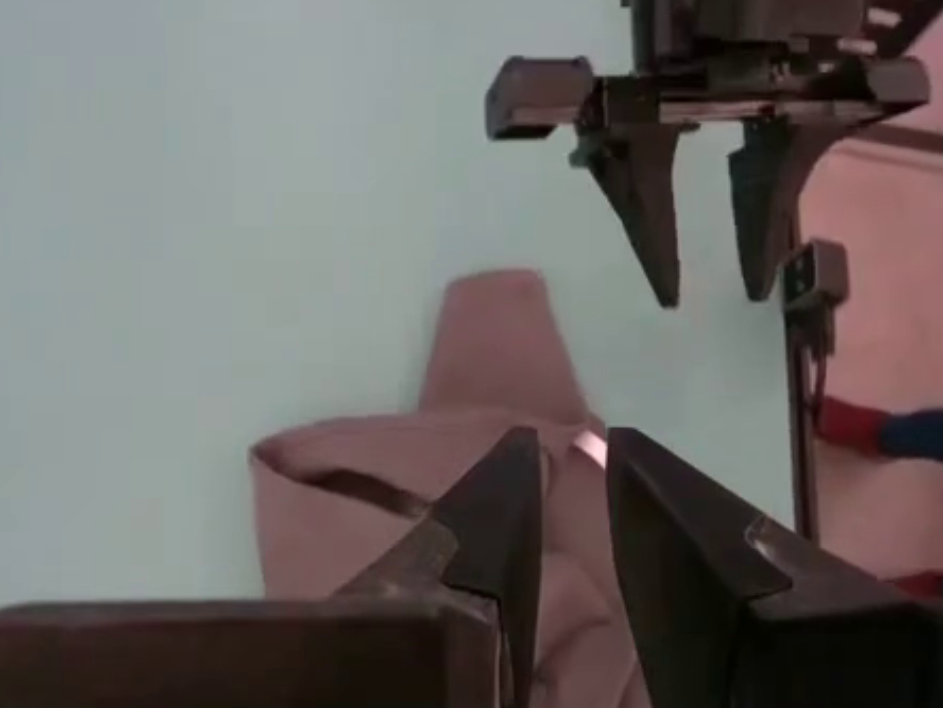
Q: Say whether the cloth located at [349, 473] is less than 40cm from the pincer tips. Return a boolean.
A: True
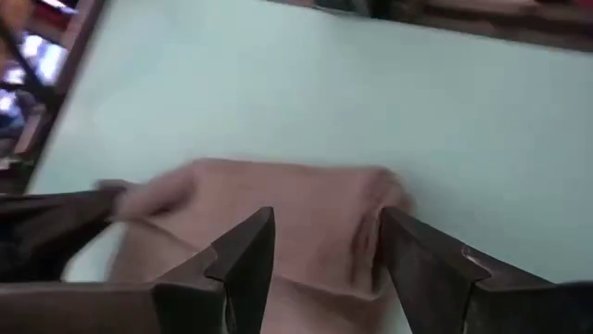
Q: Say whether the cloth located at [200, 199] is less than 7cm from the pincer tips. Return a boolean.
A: False
